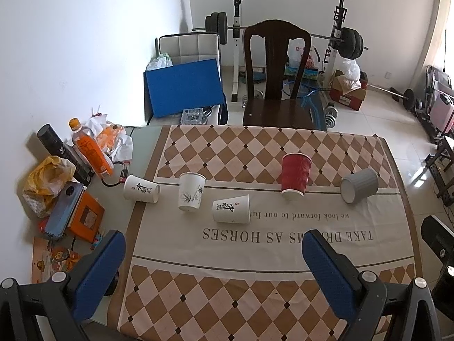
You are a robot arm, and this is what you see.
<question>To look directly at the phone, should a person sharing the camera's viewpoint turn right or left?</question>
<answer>left</answer>
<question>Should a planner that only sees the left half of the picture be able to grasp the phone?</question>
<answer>yes</answer>
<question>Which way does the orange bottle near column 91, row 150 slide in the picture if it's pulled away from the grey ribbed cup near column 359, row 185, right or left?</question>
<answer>left</answer>
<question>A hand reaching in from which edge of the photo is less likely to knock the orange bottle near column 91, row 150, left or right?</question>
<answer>right</answer>
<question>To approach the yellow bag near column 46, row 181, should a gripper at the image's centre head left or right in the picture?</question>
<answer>left</answer>
